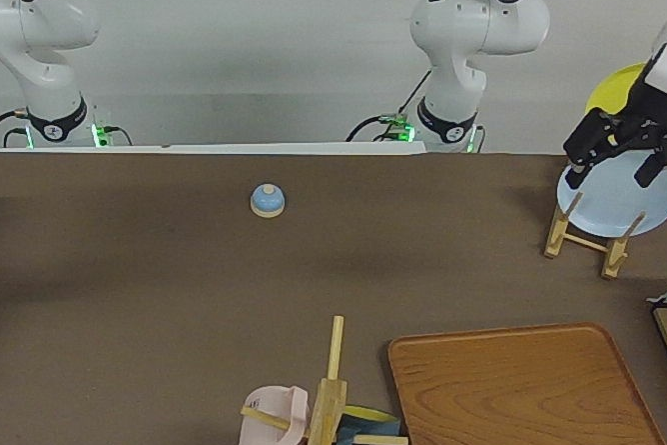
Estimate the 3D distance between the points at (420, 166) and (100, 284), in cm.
66.8
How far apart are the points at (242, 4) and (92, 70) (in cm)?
48.0
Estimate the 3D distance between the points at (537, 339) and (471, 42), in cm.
55.0
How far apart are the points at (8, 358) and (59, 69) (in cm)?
58.2
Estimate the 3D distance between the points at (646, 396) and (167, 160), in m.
0.926
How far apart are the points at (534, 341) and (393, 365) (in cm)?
23.8
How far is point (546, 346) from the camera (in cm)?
99.2
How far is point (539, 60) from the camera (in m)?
1.840
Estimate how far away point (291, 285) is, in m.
1.061
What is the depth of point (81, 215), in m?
1.143
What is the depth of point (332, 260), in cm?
109.7
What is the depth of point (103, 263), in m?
1.080
